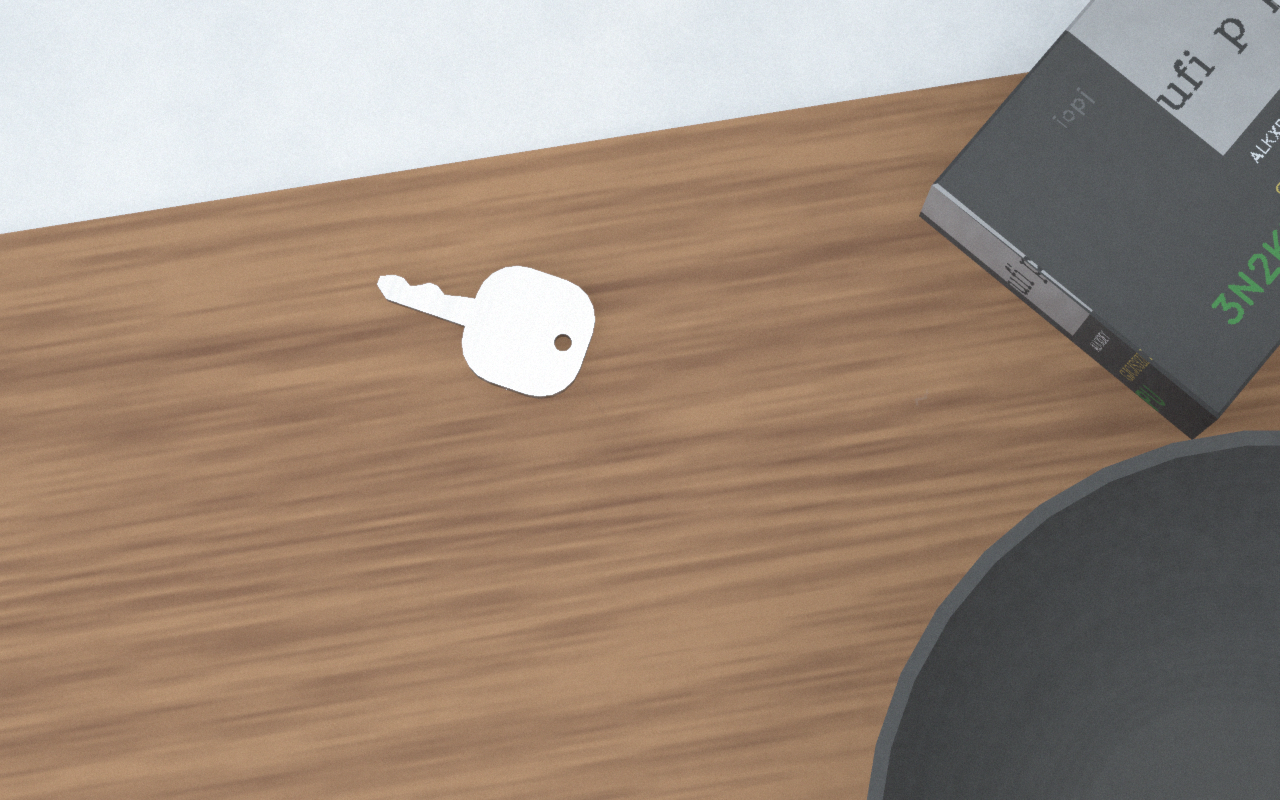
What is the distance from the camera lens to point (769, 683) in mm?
606

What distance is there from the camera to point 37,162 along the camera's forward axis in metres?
0.63

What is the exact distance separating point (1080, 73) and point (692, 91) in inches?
3.43

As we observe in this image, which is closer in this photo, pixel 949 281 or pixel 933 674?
pixel 933 674

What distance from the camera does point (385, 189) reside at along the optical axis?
2.049 feet

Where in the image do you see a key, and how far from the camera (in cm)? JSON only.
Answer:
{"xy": [512, 327], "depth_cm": 61.6}

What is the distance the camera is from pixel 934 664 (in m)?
0.56

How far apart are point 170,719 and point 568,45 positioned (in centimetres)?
17.1

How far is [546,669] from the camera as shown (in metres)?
0.61

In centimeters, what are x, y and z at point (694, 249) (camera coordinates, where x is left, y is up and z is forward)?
(-1.2, 3.3, 62.2)

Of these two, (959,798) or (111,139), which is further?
(111,139)

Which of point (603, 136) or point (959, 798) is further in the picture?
point (603, 136)

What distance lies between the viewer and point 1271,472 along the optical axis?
566mm

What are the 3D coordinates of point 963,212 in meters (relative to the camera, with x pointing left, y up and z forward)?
(-0.068, 0.039, 0.596)

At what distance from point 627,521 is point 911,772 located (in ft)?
0.29

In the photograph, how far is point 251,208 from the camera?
24.56 inches

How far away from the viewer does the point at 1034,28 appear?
633 millimetres

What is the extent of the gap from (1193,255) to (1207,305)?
1.1 cm
